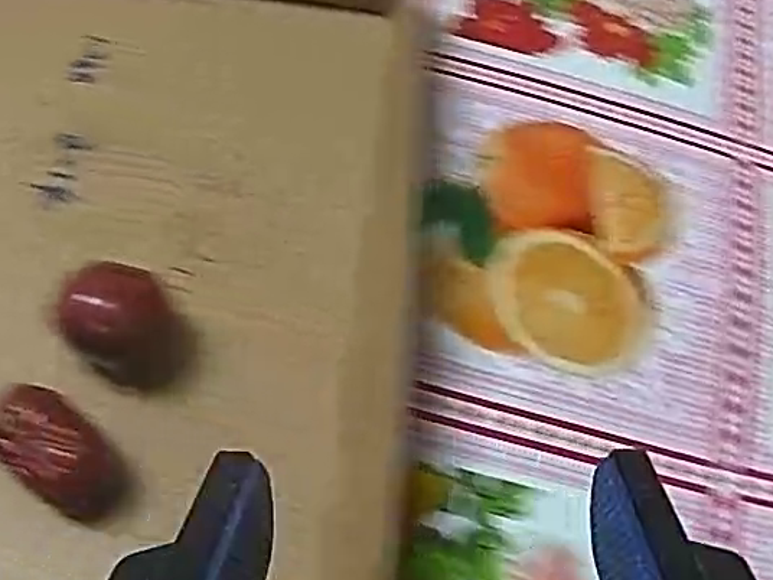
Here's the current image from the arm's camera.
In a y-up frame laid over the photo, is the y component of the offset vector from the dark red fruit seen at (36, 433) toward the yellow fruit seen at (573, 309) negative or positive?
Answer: positive
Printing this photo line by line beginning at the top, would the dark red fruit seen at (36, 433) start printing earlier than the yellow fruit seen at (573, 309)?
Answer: no
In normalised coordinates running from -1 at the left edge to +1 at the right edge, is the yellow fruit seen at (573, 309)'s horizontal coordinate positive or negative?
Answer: positive
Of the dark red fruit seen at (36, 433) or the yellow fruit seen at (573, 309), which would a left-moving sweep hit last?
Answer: the dark red fruit
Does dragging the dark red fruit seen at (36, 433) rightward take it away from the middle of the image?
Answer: no
